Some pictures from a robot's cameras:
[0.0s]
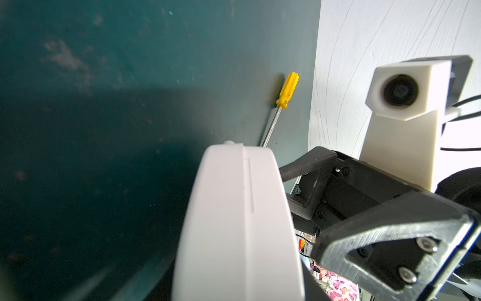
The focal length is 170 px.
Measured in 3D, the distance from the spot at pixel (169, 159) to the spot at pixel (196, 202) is 3.8 cm.
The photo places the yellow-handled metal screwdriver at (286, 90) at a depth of 23.8 cm.
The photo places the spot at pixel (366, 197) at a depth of 13.7 cm.
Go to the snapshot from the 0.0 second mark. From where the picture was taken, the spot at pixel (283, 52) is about 23.5 cm away.
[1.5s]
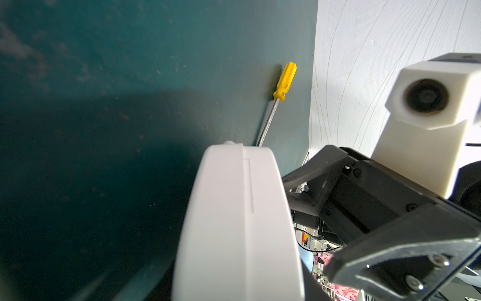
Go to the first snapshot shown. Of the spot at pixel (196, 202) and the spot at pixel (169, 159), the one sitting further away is the spot at pixel (169, 159).
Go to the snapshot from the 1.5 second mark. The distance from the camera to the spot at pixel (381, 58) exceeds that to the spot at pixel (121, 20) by 40.8 cm.
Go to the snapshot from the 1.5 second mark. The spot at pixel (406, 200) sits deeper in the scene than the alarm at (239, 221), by 5.6 cm.
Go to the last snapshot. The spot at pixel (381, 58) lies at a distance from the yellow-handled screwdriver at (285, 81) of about 44.8 cm.
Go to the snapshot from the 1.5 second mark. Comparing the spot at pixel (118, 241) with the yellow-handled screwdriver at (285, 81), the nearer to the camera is the spot at pixel (118, 241).
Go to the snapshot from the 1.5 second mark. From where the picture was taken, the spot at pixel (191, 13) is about 9.3 cm away.
